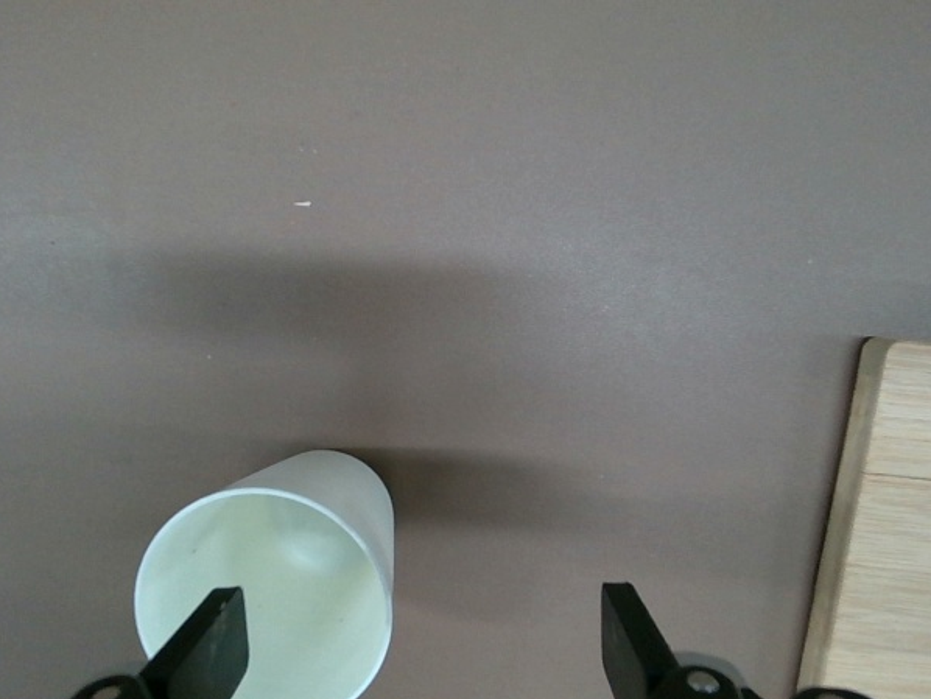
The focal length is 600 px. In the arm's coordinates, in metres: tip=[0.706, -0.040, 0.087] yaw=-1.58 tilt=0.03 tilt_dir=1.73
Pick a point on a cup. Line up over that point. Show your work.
Cup: pixel (298, 536)
Going straight down, the gripper lands at: (441, 494)
Offset right in the picture ≈ -0.061 m
Offset up in the picture ≈ -0.019 m
Picture right, in the arm's axes = (cos(yaw), sin(yaw)) = (cos(-1.58), sin(-1.58)) = (-0.009, -1.000)
Picture up, in the arm's axes = (-sin(yaw), cos(yaw)) = (1.000, -0.009)
Move = offset right · picture right + offset up · picture up = -0.061 · (-0.009, -1.000) + (-0.019) · (1.000, -0.009) = (-0.018, 0.061) m
Goal = tip + move = (0.706, -0.040) + (-0.018, 0.061) = (0.688, 0.021) m
Length of the move = √((-0.018)² + 0.061²) = 0.064 m
Lined up before moving (within 0.02 m)? 0.064 ≥ 0.02, so no
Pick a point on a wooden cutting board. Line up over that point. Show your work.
Wooden cutting board: pixel (883, 623)
Going straight down, the gripper lands at: (441, 494)
Offset right in the picture ≈ 0.176 m
Offset up in the picture ≈ -0.049 m
Picture right, in the arm's axes = (cos(yaw), sin(yaw)) = (cos(-1.58), sin(-1.58)) = (-0.009, -1.000)
Picture up, in the arm's axes = (-sin(yaw), cos(yaw)) = (1.000, -0.009)
Move = offset right · picture right + offset up · picture up = 0.176 · (-0.009, -1.000) + (-0.049) · (1.000, -0.009) = (-0.051, -0.176) m
Goal = tip + move = (0.706, -0.040) + (-0.051, -0.176) = (0.655, -0.216) m
Length of the move = √((-0.051)² + (-0.176)²) = 0.183 m
Lined up before moving (within 0.02 m)? 0.183 ≥ 0.02, so no
